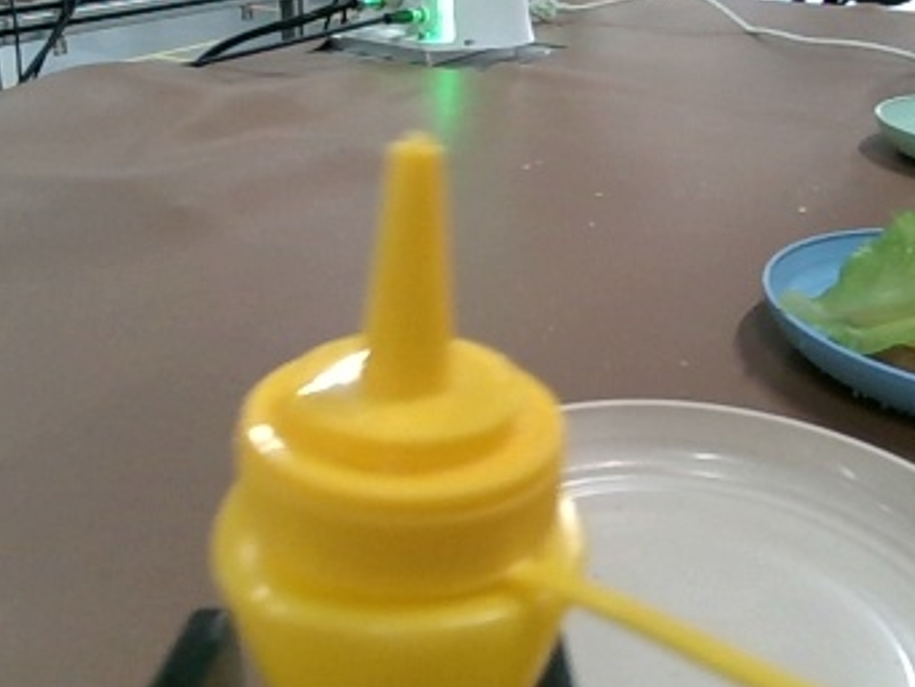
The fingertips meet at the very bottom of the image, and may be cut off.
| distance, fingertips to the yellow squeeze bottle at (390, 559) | 74 millimeters |
